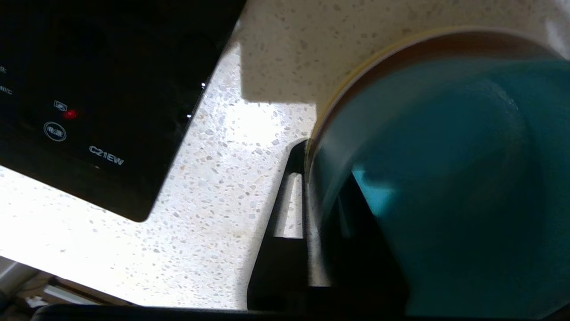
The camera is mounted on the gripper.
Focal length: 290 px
### From this vantage point, how far off is the point at x=268, y=96?
roughly 7.0 in

### Quick one: depth of the point at x=69, y=84?
roughly 6.6 in

### Between the point at x=268, y=96 and the point at x=276, y=49, what's the distance?
roughly 1.1 in

### Determine whether the point at x=209, y=199 is located at a distance greater than 10 in from the camera. True or false?
false

### How far away does the point at x=309, y=85 sit from the point where this was shot?
roughly 6.9 in

### Distance of the point at x=348, y=86 relative to the point at x=54, y=72?
roughly 6.7 in

### Say the depth of the point at x=348, y=86.
roughly 6.9 in

